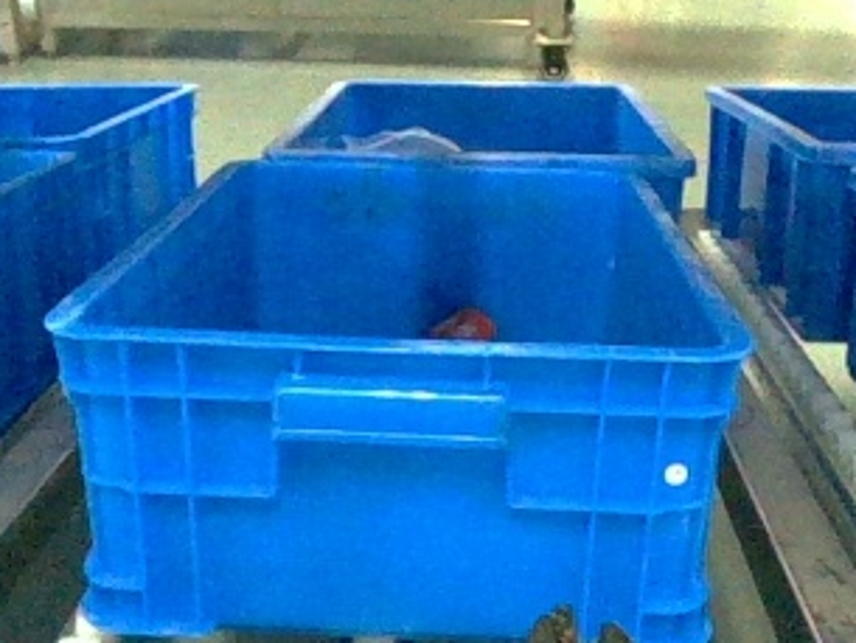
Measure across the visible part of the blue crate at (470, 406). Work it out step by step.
Real size ≈ 29.9 cm
Edges: (68, 389), (724, 417)
Size in the image = √((724 − 68)² + (417 − 389)²) = 657 px
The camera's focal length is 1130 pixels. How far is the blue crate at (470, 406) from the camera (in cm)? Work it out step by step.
Depth = focal length × real size / size in the image = 1130 × 29.9 / 657 = 51.4 cm
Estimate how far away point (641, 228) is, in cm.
77.3
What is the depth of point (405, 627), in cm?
56.5
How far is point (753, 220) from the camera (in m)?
1.157
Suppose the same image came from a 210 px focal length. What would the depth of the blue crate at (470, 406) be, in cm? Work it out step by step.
Depth = focal length × real size / size in the image = 210 × 29.9 / 657 = 9.6 cm
